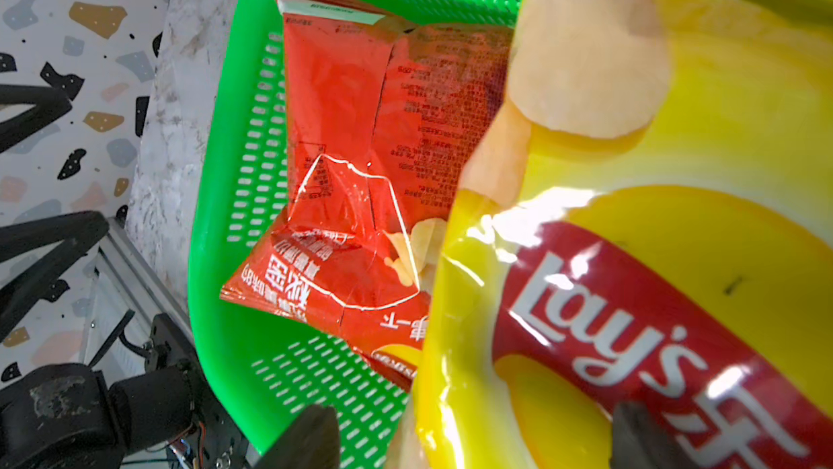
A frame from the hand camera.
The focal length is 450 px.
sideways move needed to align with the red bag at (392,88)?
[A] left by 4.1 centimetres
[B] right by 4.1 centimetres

[A] left by 4.1 centimetres

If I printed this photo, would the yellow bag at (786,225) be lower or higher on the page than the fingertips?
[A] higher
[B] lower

[A] higher

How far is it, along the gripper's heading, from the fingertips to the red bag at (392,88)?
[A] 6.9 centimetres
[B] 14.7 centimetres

[B] 14.7 centimetres

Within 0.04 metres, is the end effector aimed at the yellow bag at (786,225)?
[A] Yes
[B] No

[B] No

